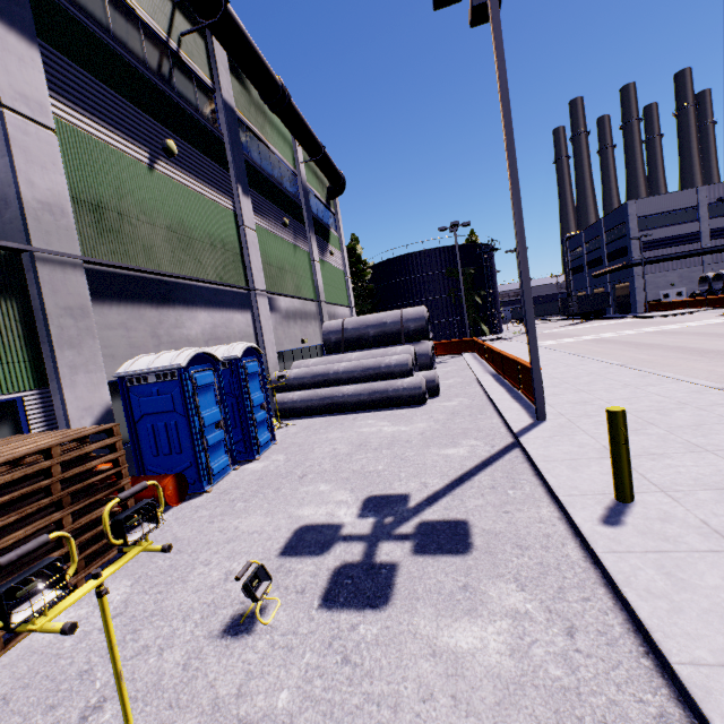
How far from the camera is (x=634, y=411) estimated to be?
26.4 feet

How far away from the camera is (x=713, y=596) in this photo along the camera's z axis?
3.00 metres

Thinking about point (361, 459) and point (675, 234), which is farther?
point (675, 234)

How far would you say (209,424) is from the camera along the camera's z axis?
7.83 meters

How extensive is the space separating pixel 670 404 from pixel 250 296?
43.7 feet

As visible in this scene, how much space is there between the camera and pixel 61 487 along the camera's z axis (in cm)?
488

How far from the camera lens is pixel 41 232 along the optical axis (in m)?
6.65

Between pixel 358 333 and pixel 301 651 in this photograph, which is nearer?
pixel 301 651

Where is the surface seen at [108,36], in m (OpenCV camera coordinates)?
(-6.32, -8.09, 9.01)

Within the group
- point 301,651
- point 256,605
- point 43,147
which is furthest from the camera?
point 43,147

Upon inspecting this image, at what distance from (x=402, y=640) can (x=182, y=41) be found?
1704 cm

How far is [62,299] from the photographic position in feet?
22.5

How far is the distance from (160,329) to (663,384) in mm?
13666

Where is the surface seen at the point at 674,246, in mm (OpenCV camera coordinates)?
(41529, -15395, 48062)

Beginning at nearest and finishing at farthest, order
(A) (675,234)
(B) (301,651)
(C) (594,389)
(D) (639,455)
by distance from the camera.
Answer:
(B) (301,651) → (D) (639,455) → (C) (594,389) → (A) (675,234)

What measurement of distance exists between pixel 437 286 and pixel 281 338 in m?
33.7

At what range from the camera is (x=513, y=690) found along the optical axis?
264cm

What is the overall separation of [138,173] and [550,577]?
39.2ft

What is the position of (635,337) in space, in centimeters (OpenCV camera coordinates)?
(1790, -159, 2372)

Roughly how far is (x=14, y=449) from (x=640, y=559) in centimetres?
730

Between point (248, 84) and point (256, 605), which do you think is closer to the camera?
point (256, 605)

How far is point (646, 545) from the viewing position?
372 centimetres

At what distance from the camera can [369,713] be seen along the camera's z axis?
2.63 m
